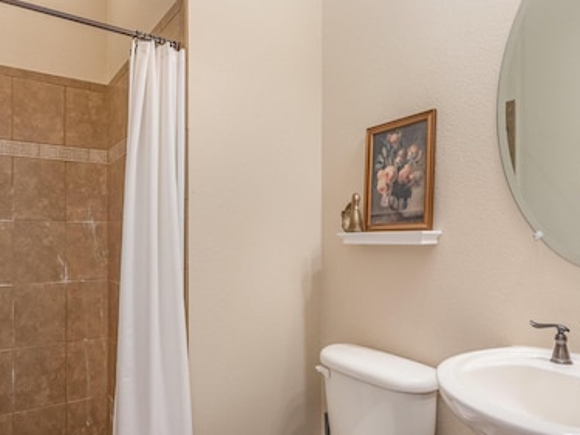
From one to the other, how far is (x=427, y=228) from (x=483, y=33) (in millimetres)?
623

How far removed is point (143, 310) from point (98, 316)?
3.45 ft

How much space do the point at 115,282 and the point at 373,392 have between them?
1.50 metres

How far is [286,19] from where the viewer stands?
6.02 feet

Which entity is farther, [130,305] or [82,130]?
[82,130]

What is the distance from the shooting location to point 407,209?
4.95 feet

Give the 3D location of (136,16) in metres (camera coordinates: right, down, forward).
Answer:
(-0.77, -1.00, 2.12)

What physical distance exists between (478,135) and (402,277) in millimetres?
547

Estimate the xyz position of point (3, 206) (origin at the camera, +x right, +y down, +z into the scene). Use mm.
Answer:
(-1472, -52, 2122)

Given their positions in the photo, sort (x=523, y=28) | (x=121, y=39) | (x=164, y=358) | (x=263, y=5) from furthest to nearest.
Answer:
(x=121, y=39) → (x=263, y=5) → (x=164, y=358) → (x=523, y=28)

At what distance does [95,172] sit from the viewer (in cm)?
239

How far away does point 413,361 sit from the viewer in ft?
4.80

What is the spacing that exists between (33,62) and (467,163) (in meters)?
2.28

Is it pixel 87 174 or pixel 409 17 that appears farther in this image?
pixel 87 174

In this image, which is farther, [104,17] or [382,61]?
[104,17]

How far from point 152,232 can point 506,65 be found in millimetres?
1248

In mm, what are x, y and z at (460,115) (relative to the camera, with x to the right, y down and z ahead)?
(547, -326, 1386)

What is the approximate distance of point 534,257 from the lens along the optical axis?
3.88ft

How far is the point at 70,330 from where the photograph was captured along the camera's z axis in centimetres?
228

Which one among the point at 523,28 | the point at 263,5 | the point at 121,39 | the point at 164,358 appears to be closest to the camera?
the point at 523,28

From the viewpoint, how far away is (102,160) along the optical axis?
242 centimetres

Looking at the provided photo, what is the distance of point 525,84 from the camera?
4.04 feet

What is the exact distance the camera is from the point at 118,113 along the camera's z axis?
7.41 ft
